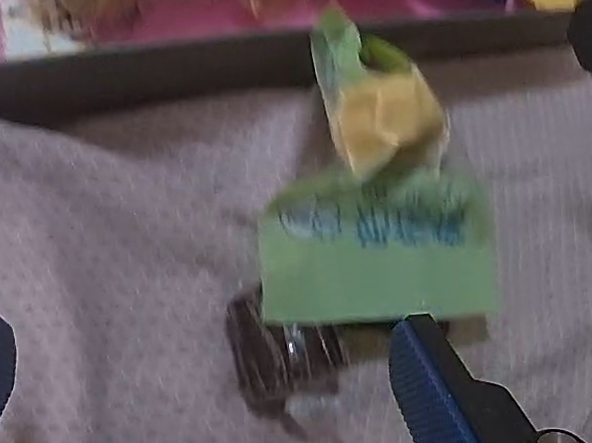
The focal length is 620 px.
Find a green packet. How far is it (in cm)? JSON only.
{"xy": [389, 244], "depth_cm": 17.0}
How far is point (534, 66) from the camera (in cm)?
23.9
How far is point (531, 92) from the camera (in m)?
0.232
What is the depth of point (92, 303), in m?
0.159
